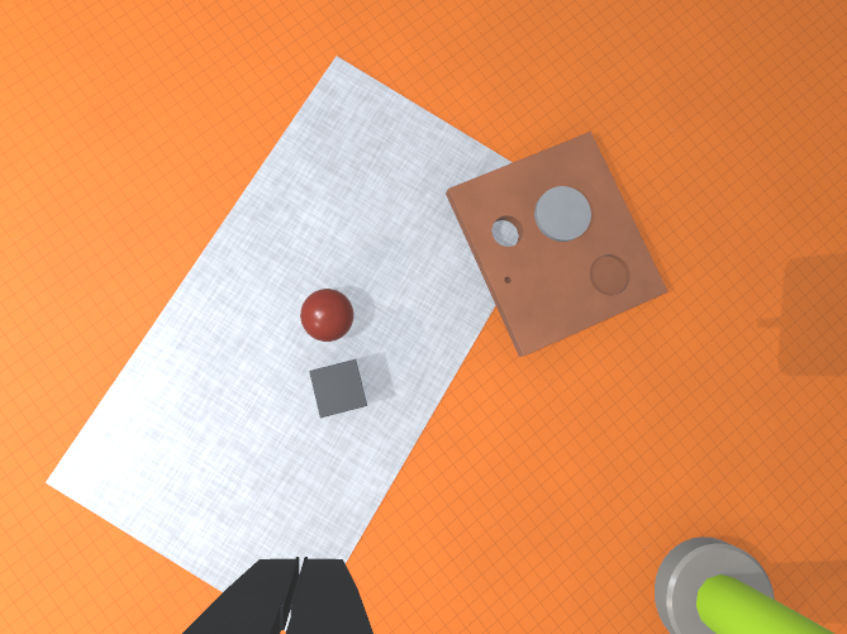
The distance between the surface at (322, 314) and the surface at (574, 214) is 0.229 metres.
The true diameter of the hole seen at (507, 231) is 0.027 metres.
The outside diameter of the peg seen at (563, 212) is 0.047 metres.
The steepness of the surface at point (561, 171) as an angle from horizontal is 0°.
